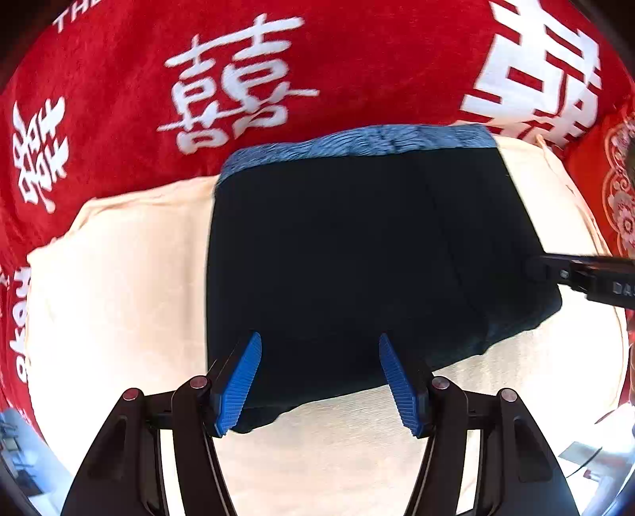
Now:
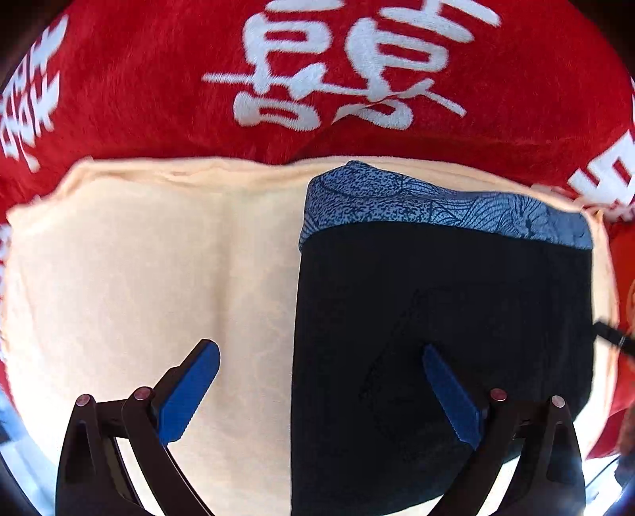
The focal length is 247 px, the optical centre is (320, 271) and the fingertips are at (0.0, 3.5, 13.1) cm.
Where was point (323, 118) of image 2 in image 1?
[227, 133]
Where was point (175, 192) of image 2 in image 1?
[155, 211]
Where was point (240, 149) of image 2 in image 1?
[191, 172]
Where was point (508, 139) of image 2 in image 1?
[367, 95]
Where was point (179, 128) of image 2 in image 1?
[151, 165]
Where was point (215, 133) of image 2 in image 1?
[173, 163]
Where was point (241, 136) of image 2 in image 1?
[189, 162]
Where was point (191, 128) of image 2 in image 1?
[158, 163]
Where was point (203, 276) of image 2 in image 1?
[177, 262]
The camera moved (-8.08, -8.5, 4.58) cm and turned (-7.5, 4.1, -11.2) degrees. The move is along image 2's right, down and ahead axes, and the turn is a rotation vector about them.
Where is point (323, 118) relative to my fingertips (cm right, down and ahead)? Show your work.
Same point in image 1: (227, 133)
Lens distortion: too large to triangulate
Estimated depth: about 15.1 cm
Right of the camera: about 0.2 cm
Down from the camera: about -10.9 cm
Offset = (right, down, depth) - fingertips = (0.2, -10.9, 15.1) - (0.0, 3.5, 13.1) = (0.2, -14.4, 2.0) cm
Between the fingers? no
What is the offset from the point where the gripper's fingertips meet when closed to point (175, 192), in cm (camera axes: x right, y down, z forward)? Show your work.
Same point in image 1: (155, 211)
Lens distortion: too large to triangulate
Estimated depth: about 18.7 cm
Right of the camera: about -13.1 cm
Down from the camera: about -7.1 cm
Offset = (right, down, depth) - fingertips = (-13.1, -7.1, 18.7) - (0.0, 3.5, 13.1) = (-13.1, -10.6, 5.6) cm
Between the fingers? no
